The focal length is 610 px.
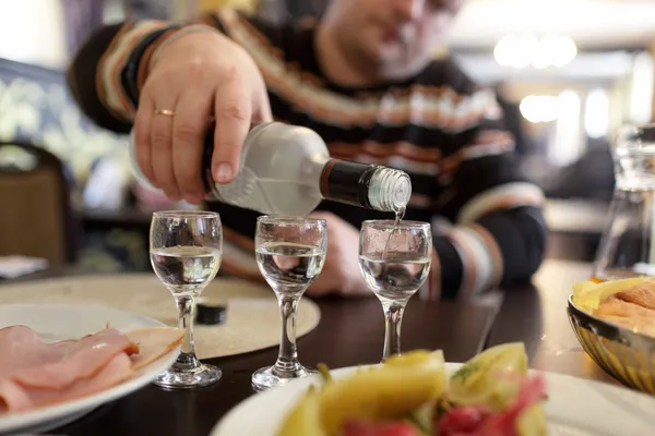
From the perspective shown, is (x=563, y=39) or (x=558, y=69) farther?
(x=558, y=69)

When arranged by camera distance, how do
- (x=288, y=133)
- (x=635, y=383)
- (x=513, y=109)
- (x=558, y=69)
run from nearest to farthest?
(x=635, y=383), (x=288, y=133), (x=513, y=109), (x=558, y=69)

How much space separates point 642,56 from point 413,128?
19.7ft

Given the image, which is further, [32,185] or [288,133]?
[32,185]

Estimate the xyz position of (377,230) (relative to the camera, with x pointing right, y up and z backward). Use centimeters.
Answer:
(4, -1, -51)

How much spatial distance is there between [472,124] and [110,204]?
193cm

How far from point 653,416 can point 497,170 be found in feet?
3.04

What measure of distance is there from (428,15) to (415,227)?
2.98ft

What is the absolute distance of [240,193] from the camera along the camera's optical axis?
0.68 metres

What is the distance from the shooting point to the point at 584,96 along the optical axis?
27.6 feet

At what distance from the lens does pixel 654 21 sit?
211 inches

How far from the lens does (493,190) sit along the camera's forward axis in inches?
48.7

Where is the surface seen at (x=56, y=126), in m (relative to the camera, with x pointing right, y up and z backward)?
(-1.12, 0.38, -2.51)

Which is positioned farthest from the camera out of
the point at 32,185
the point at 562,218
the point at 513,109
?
the point at 513,109

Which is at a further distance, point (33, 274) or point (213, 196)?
point (33, 274)

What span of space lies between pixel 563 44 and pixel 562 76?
217 cm

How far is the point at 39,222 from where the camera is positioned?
185 centimetres

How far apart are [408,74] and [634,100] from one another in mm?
6579

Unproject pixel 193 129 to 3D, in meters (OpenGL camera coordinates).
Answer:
(-0.14, 0.09, -0.64)

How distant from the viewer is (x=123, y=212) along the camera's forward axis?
7.57 ft

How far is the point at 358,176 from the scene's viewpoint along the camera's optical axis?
20.2 inches

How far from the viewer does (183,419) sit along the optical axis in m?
0.44

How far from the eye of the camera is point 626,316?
1.50 feet
